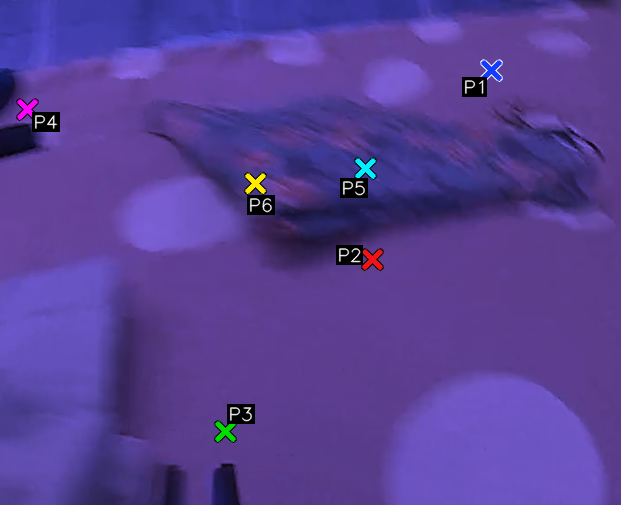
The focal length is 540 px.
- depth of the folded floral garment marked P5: 249 millimetres.
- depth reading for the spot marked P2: 221 millimetres.
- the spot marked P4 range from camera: 565 millimetres.
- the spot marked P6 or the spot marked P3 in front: The spot marked P3.
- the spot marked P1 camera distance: 529 millimetres.
